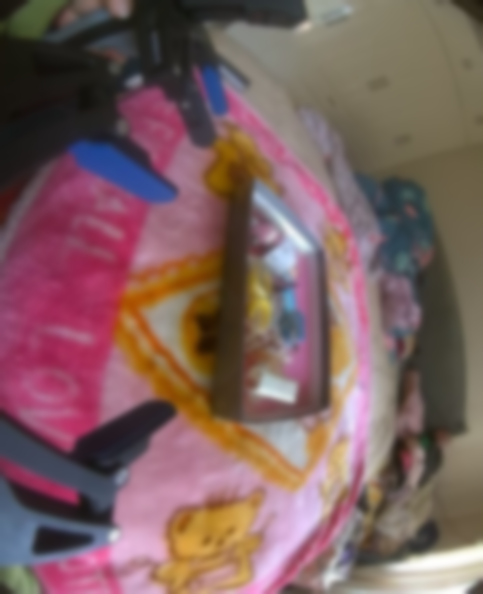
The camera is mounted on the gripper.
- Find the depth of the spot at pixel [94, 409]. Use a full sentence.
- The image puts the spot at pixel [94, 409] at a depth of 149 mm.
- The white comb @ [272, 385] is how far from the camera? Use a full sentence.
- In camera coordinates, the white comb @ [272, 385] has a depth of 247 mm.
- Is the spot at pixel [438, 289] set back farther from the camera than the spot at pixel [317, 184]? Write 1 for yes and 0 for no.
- 1
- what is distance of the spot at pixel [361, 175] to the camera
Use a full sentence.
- The range from the camera to the spot at pixel [361, 175] is 1210 mm.
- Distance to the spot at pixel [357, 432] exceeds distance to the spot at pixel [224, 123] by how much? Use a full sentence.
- The difference in camera distance, the spot at pixel [357, 432] minus the spot at pixel [224, 123], is 203 mm.
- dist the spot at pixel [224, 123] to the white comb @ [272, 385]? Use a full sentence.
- The white comb @ [272, 385] lies at a distance from the spot at pixel [224, 123] of about 437 mm.
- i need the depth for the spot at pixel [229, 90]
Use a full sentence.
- The spot at pixel [229, 90] sits 405 mm from the camera.
